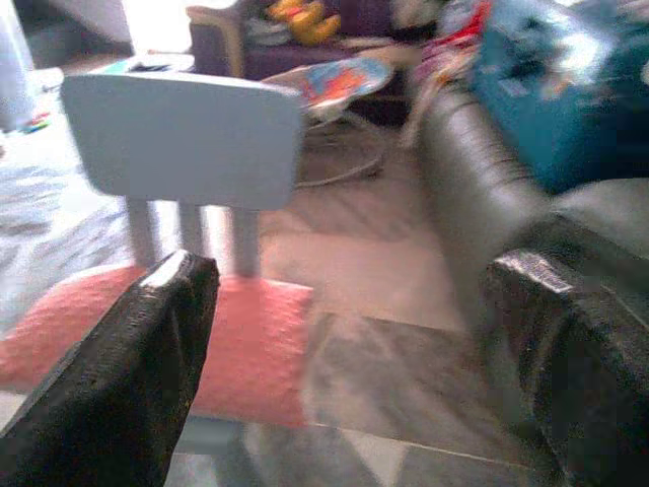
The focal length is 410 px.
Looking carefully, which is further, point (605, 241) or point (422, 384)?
point (422, 384)

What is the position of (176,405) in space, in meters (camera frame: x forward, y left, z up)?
(0.077, 0.028, -0.031)

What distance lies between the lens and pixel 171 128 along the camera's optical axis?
589mm

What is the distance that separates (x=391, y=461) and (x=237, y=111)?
27.48 inches

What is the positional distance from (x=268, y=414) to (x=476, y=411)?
21.84 inches

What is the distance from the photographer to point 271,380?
0.54 meters

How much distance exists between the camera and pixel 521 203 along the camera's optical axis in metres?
0.74

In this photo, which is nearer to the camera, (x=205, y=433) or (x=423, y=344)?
(x=205, y=433)

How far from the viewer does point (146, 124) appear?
1.935 ft

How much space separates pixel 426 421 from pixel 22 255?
1.19 meters

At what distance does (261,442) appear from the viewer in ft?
2.71

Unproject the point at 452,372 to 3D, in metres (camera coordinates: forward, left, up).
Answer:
(0.949, -0.288, -0.303)

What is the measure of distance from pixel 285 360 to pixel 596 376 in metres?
0.52

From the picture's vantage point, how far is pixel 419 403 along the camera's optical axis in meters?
0.89

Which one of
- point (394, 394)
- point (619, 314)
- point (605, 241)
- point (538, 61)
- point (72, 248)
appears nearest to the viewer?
point (619, 314)

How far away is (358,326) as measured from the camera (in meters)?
1.04

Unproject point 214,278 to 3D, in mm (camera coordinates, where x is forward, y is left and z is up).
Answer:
(100, 27, -9)

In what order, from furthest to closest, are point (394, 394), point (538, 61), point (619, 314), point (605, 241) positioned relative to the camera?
point (394, 394)
point (538, 61)
point (605, 241)
point (619, 314)

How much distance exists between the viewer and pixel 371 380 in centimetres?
92.7

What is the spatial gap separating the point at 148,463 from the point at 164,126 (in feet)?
1.95

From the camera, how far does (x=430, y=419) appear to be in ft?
2.85

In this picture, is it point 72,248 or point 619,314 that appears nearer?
point 619,314

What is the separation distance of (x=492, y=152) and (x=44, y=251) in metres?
1.25
